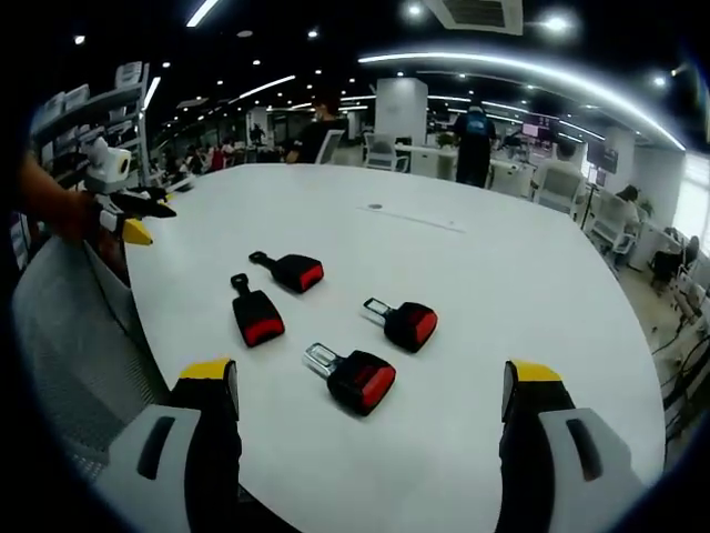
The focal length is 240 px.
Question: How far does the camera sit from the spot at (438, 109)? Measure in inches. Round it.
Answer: Approximately 183 inches.

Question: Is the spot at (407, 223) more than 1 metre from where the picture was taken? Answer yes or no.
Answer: no

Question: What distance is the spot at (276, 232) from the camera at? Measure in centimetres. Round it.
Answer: Looks like 51 centimetres.

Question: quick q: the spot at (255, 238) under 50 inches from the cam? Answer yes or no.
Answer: yes

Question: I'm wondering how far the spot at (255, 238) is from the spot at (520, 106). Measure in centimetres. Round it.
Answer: Somewhere around 616 centimetres.

